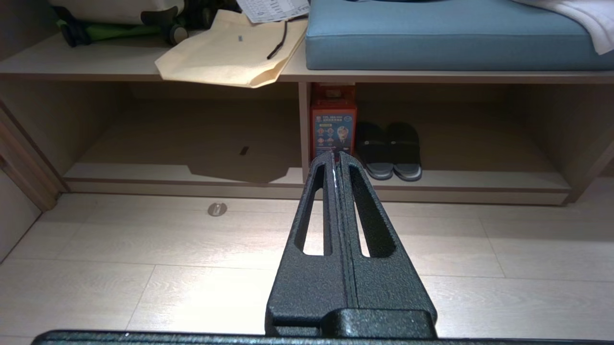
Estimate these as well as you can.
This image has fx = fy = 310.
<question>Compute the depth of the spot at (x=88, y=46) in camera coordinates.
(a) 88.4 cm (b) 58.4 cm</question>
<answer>(a) 88.4 cm</answer>
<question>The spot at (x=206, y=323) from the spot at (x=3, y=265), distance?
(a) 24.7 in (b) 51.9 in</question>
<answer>(a) 24.7 in</answer>
